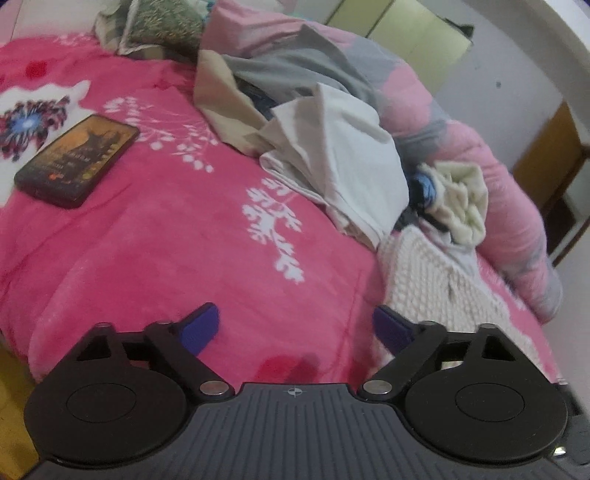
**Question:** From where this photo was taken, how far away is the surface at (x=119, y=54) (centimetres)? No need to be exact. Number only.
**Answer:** 40

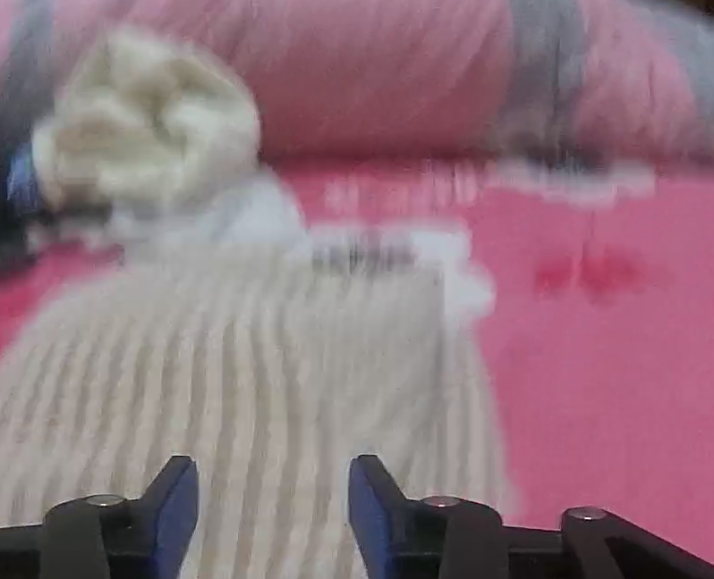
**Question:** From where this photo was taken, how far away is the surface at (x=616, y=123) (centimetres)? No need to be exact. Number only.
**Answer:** 83

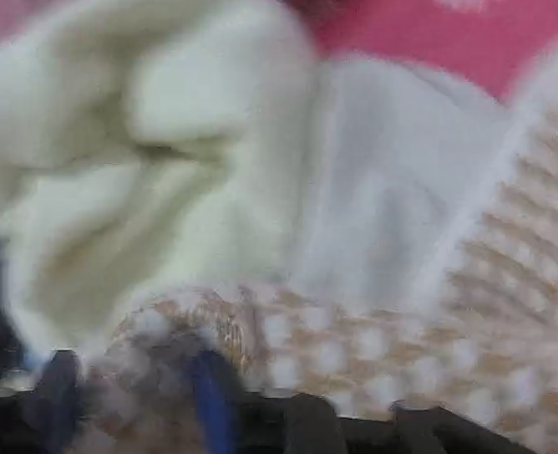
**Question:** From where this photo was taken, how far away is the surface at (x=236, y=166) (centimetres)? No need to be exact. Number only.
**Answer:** 30

